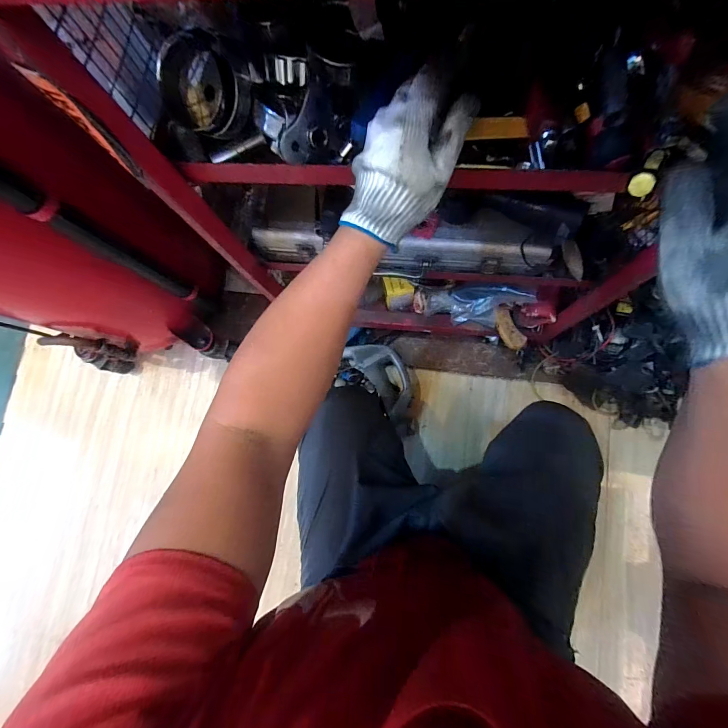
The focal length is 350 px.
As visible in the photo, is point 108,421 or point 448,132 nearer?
point 448,132

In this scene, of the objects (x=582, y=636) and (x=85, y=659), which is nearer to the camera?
(x=85, y=659)

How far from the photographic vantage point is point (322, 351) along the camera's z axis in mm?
326

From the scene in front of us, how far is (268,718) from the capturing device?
17.5 cm

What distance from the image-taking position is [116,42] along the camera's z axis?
0.337 m

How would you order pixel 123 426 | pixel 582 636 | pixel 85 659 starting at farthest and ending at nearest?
pixel 123 426, pixel 582 636, pixel 85 659

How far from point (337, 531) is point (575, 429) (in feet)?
1.331

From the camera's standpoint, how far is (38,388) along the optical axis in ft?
3.391

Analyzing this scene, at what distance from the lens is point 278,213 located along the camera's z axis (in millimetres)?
567

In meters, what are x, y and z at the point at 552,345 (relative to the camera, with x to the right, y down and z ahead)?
(0.466, -0.047, 0.843)

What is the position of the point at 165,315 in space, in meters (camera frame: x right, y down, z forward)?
(-0.485, -0.119, 0.870)

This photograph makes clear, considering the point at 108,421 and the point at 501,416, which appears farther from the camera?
the point at 108,421

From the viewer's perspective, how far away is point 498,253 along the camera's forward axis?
0.506 meters

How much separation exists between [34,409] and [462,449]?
120.7cm

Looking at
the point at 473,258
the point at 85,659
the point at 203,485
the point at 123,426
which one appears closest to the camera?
the point at 85,659

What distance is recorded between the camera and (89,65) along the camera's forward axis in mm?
316

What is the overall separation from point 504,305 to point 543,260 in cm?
23.3

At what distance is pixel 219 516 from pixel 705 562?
39.6 cm

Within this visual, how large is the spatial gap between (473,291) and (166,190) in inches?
21.44

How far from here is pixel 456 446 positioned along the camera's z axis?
869 millimetres

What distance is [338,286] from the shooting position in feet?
1.034

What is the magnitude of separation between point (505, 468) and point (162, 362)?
916mm

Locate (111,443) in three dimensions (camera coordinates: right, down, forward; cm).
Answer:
(-69.0, 21.8, 96.6)
